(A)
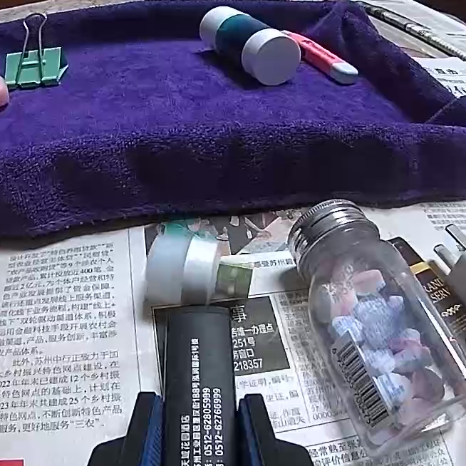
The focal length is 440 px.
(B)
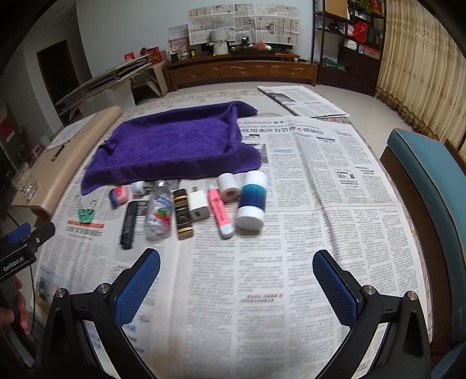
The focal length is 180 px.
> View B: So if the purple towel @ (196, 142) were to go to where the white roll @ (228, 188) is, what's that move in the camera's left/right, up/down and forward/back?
right 7.2cm, then down 10.2cm, then back 10.9cm
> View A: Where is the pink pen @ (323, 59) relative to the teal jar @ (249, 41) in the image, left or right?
right
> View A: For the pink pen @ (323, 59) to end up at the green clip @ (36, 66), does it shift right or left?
left
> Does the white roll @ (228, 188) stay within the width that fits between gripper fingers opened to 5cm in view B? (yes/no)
yes
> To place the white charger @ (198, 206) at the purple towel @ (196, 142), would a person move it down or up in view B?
up
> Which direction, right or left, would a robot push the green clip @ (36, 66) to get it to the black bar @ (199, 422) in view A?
right
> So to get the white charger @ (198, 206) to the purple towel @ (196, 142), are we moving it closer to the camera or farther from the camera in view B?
farther
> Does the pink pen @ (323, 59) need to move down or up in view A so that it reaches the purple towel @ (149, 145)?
down
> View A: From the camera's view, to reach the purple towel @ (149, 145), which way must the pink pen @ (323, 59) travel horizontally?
left
